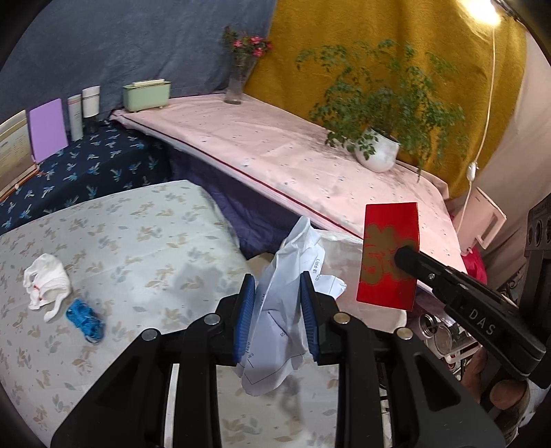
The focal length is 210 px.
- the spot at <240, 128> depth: 66.6 cm.
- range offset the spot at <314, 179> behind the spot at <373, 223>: 32.6 cm.
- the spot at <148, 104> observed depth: 62.7 cm.
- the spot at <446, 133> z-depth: 46.9 cm.
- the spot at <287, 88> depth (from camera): 93.6 cm.
